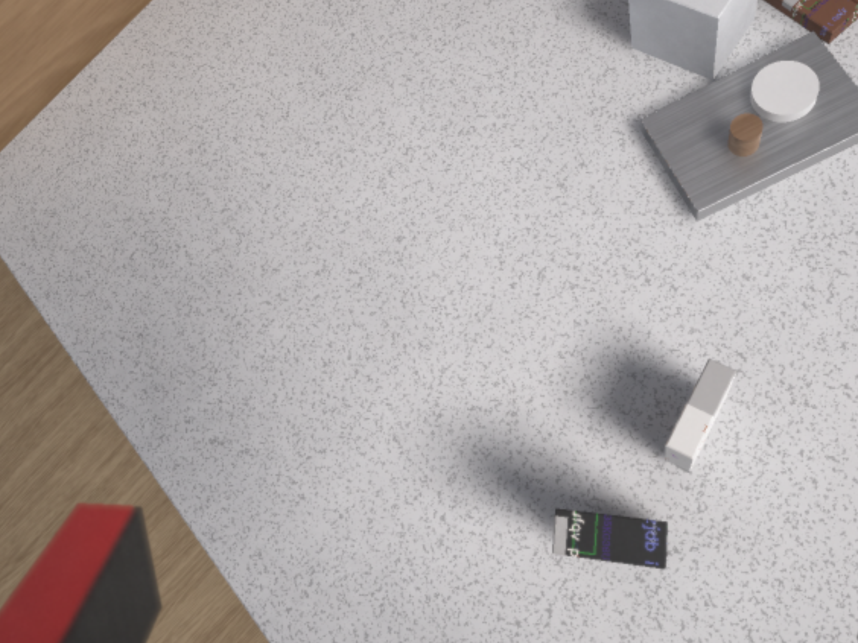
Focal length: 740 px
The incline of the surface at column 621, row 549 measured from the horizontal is 0 degrees.
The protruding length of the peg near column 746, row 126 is 2.1 cm.
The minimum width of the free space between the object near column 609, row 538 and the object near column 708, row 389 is 3.4 cm.
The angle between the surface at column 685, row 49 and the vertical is 0 degrees.
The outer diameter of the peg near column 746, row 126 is 1.9 cm.
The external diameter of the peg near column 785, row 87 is 3.9 cm.
